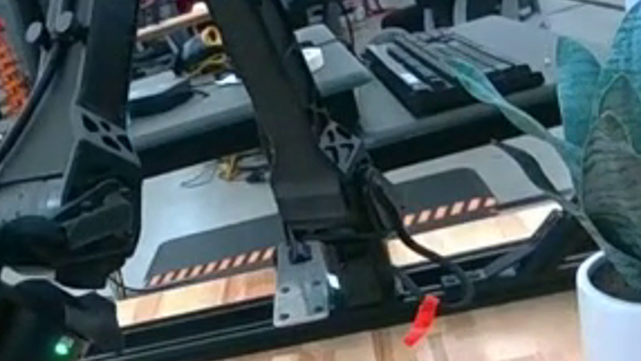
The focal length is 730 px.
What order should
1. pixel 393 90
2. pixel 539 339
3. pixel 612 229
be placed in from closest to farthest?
pixel 612 229
pixel 539 339
pixel 393 90

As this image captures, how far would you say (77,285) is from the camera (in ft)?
1.10

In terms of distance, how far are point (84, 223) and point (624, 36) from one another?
36.3 cm

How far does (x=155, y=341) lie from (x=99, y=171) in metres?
0.37

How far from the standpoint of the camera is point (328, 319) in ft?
2.08

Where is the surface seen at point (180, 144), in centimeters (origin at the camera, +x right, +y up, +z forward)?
(-18.5, 4.8, 95.2)

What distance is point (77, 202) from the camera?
0.32 meters

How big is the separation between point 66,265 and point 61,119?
7.6 cm

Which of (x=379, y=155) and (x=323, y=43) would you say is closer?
(x=379, y=155)

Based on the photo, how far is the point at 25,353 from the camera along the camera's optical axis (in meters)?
0.30

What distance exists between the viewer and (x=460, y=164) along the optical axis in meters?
0.97

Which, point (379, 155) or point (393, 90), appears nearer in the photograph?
point (379, 155)

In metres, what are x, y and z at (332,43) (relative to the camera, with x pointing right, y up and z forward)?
(0.012, 0.211, 1.200)

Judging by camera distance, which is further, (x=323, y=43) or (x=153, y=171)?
(x=323, y=43)

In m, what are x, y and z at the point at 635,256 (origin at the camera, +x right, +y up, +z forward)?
(0.183, -0.047, 0.472)

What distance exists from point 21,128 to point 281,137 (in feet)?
0.76

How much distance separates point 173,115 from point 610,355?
681 mm

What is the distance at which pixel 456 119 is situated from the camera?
95.5 centimetres

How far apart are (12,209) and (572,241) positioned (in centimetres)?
45.1

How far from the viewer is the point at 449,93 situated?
97.2 centimetres

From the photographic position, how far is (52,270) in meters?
0.32

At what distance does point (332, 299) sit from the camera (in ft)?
2.15

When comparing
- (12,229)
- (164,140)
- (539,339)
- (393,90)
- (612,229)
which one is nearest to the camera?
(12,229)
